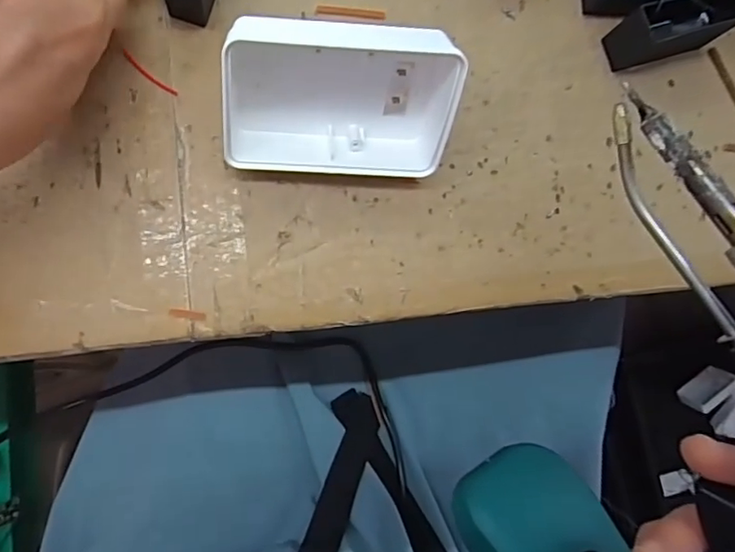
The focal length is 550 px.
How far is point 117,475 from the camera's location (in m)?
0.382

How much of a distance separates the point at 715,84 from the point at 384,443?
317mm

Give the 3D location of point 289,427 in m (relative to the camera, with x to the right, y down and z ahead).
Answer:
(-0.060, 0.113, 0.409)

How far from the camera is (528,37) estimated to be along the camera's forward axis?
0.273 m

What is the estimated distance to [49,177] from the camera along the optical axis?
0.731 ft

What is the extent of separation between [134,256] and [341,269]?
0.090 m

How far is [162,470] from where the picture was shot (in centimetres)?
37.9

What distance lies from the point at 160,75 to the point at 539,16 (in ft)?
0.588

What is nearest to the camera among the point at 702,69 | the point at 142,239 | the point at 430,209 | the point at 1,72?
the point at 1,72

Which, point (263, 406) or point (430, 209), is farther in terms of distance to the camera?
point (263, 406)

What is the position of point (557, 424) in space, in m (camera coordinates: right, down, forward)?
(0.140, 0.112, 0.436)

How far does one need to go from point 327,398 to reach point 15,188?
287mm

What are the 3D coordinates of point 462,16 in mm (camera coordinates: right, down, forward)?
(43, -122, 268)

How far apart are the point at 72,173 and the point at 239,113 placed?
3.01 inches

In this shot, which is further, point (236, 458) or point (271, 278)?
point (236, 458)

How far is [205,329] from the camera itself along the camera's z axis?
23.1 cm

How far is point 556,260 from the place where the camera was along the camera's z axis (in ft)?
0.871

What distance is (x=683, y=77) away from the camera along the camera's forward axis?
0.941 ft

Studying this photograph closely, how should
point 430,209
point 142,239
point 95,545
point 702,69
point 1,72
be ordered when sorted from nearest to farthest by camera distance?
point 1,72, point 142,239, point 430,209, point 702,69, point 95,545

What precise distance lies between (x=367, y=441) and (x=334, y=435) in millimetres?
30

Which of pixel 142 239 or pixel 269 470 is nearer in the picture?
pixel 142 239

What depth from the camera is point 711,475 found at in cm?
19.9

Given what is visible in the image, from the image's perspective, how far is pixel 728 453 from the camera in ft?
0.650
